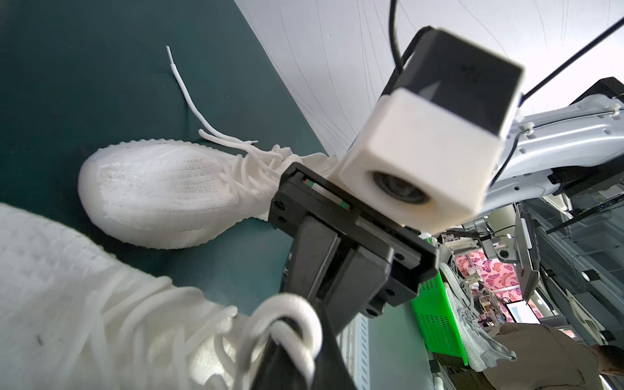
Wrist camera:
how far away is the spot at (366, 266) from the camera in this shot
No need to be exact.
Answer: 0.11 meters
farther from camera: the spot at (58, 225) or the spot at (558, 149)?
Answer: the spot at (558, 149)
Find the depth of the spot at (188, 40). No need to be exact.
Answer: 0.31 meters
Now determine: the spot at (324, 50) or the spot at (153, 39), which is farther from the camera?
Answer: the spot at (324, 50)
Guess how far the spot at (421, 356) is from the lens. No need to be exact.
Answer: 0.63 meters
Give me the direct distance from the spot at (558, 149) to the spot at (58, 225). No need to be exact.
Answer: 0.43 meters
